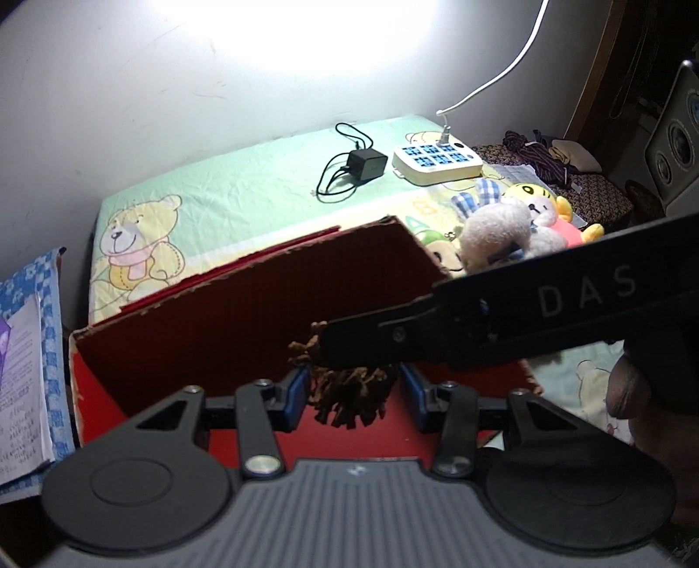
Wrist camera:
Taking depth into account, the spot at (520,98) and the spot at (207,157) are 991 millimetres apart.
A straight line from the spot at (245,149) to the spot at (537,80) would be 992 millimetres long.
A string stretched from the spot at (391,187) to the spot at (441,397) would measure 475 millimetres.
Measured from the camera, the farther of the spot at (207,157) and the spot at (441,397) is the spot at (207,157).
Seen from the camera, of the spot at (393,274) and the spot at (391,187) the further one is the spot at (391,187).
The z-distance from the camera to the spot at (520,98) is 873 millimetres.
